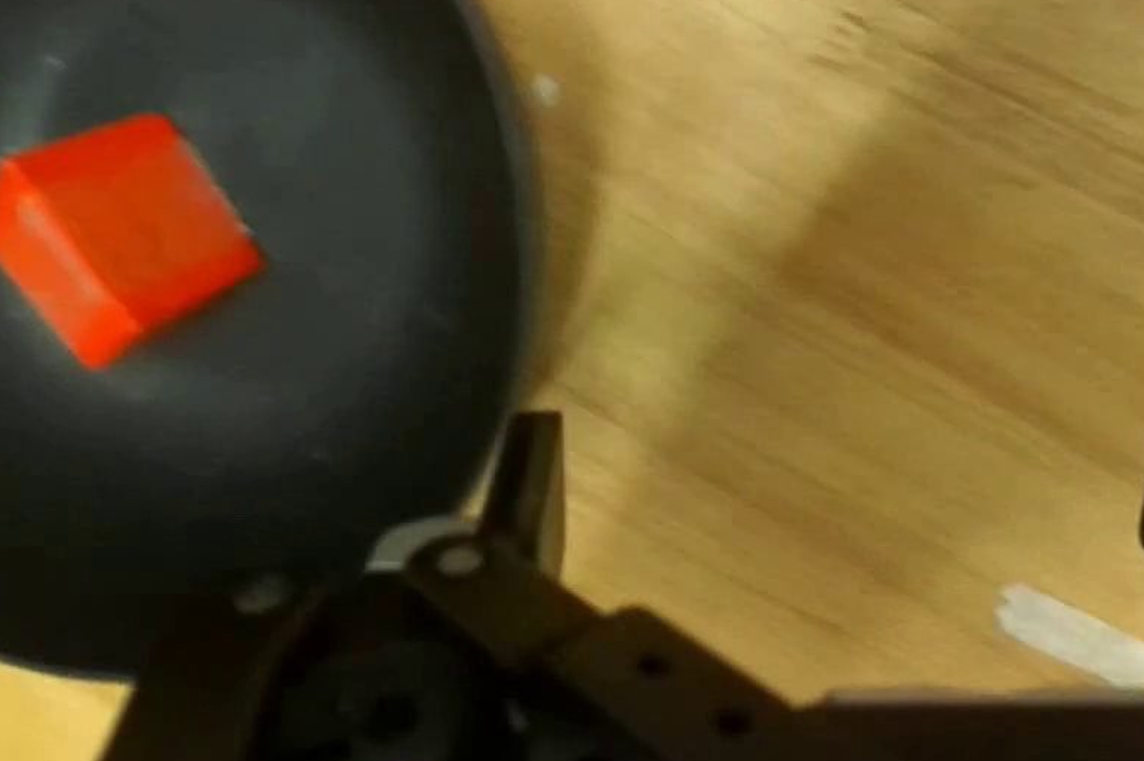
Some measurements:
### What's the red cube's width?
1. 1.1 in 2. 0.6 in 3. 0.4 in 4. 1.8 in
4

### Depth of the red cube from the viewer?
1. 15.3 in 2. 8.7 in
2

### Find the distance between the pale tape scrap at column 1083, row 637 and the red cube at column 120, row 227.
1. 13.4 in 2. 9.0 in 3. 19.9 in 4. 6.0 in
2

